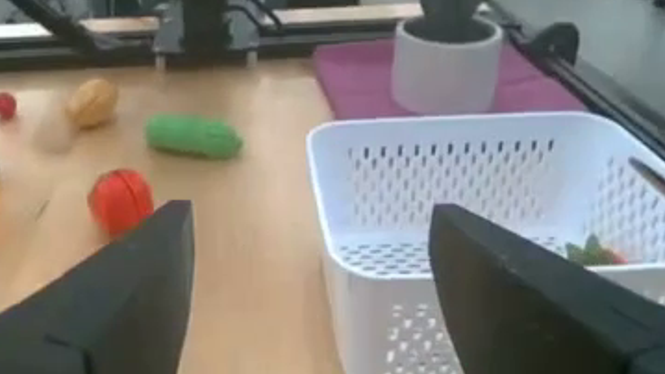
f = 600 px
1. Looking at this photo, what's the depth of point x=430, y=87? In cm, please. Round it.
Roughly 57 cm from the viewpoint.
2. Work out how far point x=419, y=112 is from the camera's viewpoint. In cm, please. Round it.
Around 59 cm.
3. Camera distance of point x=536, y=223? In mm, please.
The depth is 445 mm.
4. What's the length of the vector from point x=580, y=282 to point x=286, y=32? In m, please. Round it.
Best guess: 0.69 m.
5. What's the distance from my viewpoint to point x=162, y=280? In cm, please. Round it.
8 cm.
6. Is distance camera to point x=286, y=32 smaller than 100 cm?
Yes
